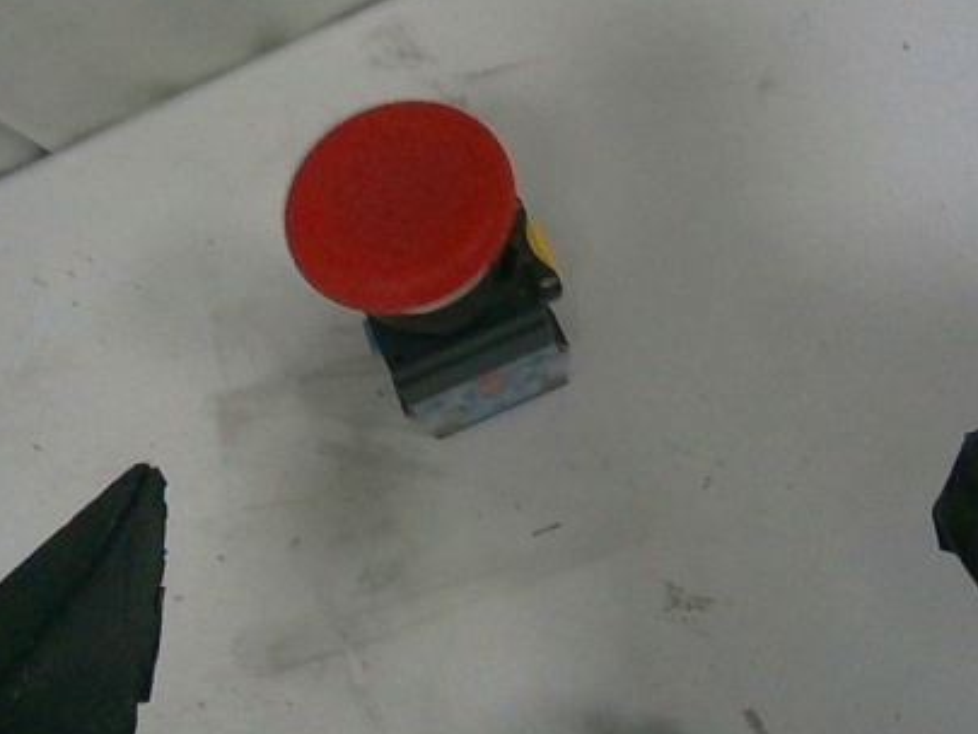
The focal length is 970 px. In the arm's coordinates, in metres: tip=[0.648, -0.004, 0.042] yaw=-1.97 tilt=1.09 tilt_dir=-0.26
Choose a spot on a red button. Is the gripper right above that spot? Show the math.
Red button: pixel (404, 211)
Spot straight below the gripper: (612, 641)
Offset right in the image ≈ -0.022 m
Offset up in the image ≈ 0.053 m
Image right, in the arm's axes = (cos(yaw), sin(yaw)) = (cos(-1.97), sin(-1.97)) = (-0.389, -0.921)
Image up, in the arm's axes = (-sin(yaw), cos(yaw)) = (0.921, -0.389)
Move = offset right × image right + offset up × image up = -0.022 × (-0.389, -0.921) + 0.053 × (0.921, -0.389) = (0.057, 0.000) m
Goal = tip + move = (0.648, -0.004) + (0.057, 0.000) = (0.705, -0.004) m
Length of the move = √(0.057² + 0.000²) = 0.057 m
Lined up (within 0.02 m)? 0.057 ≥ 0.02, so no
